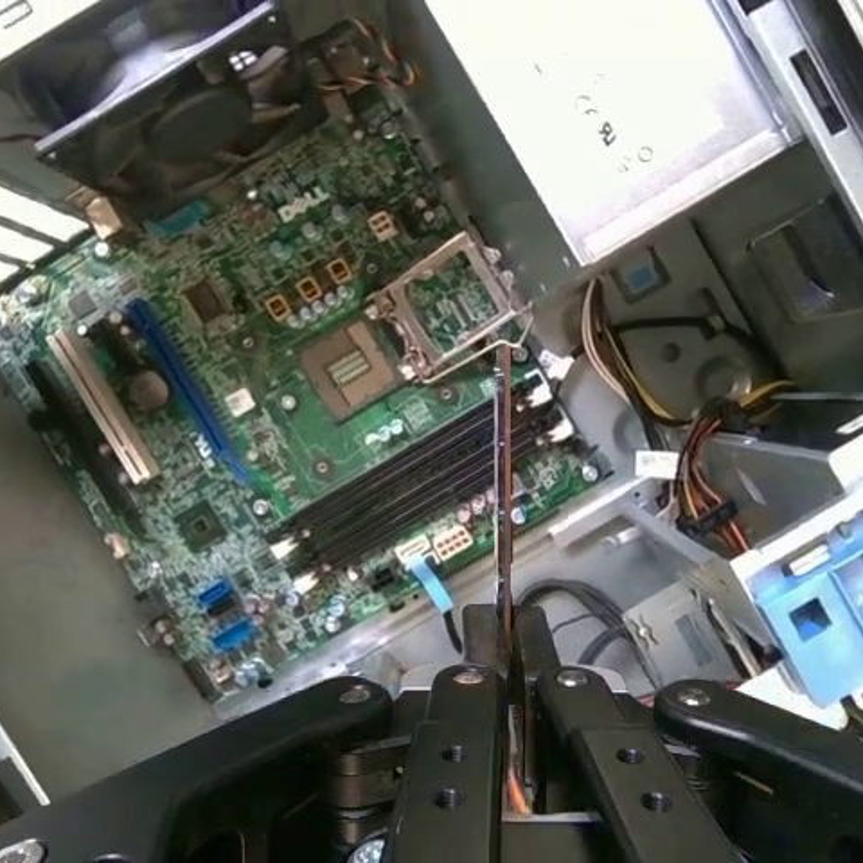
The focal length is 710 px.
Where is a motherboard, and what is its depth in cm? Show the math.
Position in the image: (256, 378)
Endpoints: (90, 514), (510, 282)
Span in pixels = √((510 - 90)² + (514 - 282)²) = 480 px
Physical span ≈ 25.1 cm
Distance from the camera = focal length · physical span / span in pixels = 710 · 25.1 / 480 = 37.1 cm
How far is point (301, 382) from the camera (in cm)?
37.0
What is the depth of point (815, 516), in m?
0.22
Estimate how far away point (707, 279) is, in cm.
37.6
